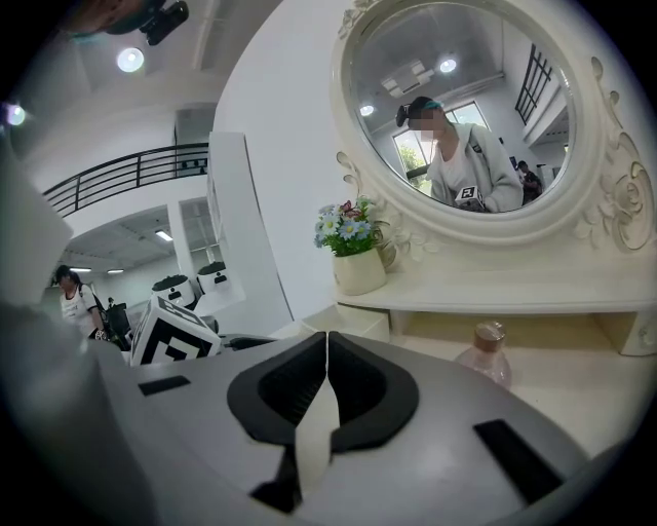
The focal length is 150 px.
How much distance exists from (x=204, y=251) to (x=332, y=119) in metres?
3.418

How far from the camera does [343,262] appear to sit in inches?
11.58

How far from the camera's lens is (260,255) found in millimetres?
923

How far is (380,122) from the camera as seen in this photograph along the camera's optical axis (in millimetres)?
262

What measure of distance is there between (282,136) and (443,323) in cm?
80.5

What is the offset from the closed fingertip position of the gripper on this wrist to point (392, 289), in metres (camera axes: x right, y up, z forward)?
(0.123, -0.003, 0.166)

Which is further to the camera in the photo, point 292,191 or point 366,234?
point 292,191

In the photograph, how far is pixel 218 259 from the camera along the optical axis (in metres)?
2.762

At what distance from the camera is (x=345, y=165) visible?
349 mm

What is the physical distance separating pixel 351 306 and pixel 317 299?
1.364ft

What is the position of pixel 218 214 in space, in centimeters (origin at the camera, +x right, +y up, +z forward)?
(-84.6, 33.9, 100.3)

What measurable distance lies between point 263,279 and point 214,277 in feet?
4.376

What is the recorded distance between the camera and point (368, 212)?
33.4 centimetres

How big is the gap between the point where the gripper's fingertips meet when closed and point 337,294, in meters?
0.219

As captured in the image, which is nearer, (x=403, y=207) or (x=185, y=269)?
(x=403, y=207)

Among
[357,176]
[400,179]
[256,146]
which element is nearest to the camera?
[400,179]

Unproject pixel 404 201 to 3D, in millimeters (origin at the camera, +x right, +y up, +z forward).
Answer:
(142, 108, 268)

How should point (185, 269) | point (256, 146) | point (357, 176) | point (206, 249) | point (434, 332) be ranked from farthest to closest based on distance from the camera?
point (206, 249), point (185, 269), point (256, 146), point (357, 176), point (434, 332)

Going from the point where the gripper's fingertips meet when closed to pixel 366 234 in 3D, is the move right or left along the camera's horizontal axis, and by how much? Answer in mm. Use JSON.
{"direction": "right", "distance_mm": 69}

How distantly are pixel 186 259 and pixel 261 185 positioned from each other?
2286mm

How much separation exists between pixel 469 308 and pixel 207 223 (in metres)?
3.769

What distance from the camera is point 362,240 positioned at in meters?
0.273

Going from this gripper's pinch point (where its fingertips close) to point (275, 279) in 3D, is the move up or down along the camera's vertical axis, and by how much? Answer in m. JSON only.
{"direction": "down", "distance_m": 0.084}

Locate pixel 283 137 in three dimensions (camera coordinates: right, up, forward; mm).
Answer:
(-188, 498, 524)

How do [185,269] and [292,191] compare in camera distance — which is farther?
[185,269]

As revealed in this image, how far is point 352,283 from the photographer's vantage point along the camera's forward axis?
0.950ft

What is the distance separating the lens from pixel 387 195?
0.290 meters
